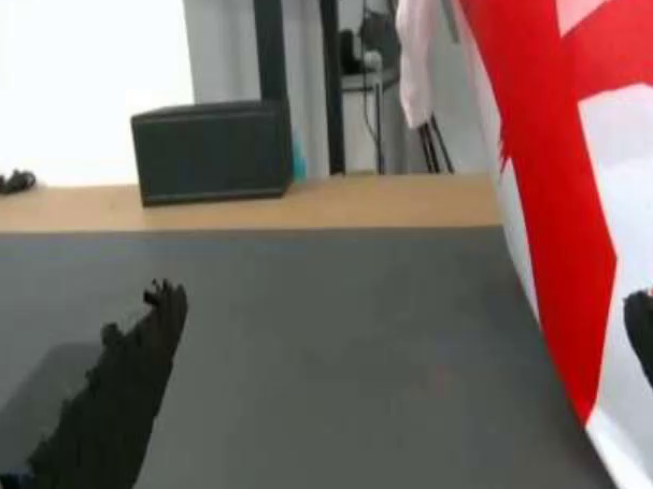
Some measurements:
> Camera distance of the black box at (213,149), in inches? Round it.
Its depth is about 28 in.
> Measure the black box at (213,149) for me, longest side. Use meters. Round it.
Estimated 0.21 m.
